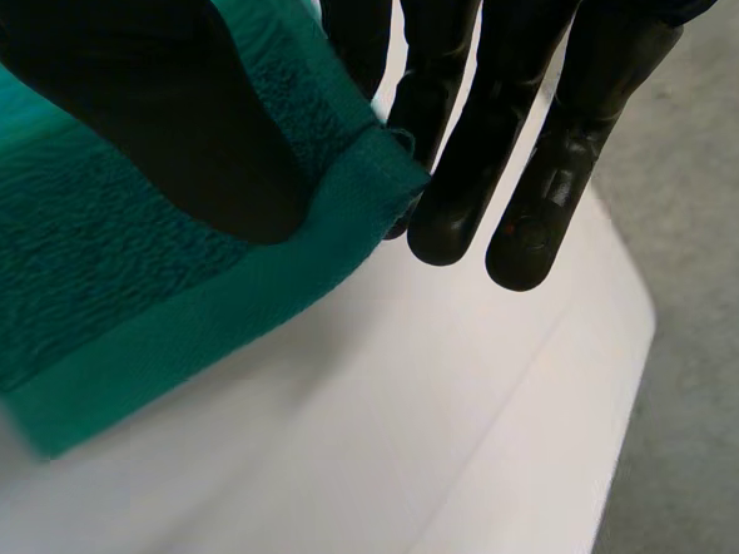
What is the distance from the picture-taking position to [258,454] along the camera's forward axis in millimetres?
198

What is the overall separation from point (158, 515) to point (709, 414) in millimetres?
713

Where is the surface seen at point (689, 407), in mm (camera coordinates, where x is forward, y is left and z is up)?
(658, -428, -175)

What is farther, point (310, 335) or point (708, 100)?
point (708, 100)

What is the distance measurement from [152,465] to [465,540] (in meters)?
0.177

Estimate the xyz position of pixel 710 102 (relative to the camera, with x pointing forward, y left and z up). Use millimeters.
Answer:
(517, -359, 184)

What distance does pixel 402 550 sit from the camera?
235mm

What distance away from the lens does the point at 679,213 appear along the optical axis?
0.574 metres

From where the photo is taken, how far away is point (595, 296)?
0.502 meters

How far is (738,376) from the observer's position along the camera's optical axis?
1.993 ft

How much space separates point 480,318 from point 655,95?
0.388 meters

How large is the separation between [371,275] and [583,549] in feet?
0.828

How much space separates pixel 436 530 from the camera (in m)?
0.253

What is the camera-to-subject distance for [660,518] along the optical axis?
0.750 meters

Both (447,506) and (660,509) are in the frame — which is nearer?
(447,506)

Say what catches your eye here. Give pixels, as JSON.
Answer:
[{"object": "towel", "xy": [83, 267]}]

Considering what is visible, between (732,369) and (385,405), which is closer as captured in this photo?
(385,405)

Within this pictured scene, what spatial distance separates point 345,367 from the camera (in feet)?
0.795
